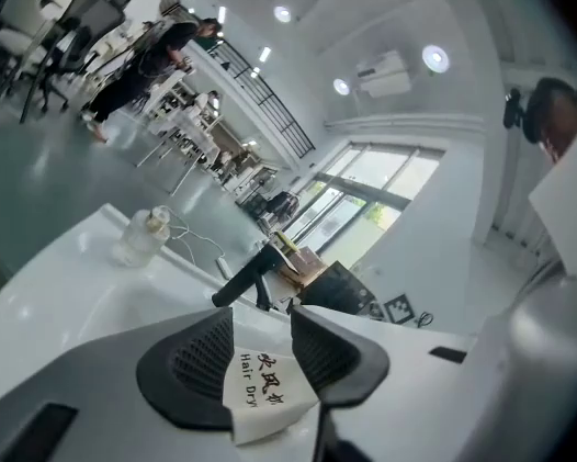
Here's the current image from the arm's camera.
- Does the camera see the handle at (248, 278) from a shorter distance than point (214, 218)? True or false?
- true
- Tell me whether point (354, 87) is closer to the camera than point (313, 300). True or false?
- false
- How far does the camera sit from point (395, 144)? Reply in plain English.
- Point (395, 144) lies at roughly 3.94 metres from the camera.
